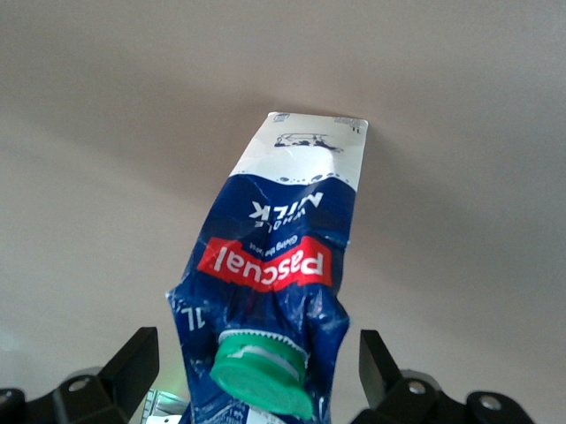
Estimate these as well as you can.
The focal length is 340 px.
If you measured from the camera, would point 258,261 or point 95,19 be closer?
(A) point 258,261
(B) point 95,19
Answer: A
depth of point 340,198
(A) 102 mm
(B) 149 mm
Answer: B
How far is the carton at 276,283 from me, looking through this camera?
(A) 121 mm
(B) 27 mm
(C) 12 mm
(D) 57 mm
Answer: A
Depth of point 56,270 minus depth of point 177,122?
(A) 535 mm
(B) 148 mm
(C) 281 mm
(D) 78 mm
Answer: B
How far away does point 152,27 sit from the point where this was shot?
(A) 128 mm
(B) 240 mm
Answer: B
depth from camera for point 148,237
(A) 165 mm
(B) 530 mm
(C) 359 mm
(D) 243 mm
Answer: C
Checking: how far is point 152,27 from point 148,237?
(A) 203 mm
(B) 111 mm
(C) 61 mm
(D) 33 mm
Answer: A
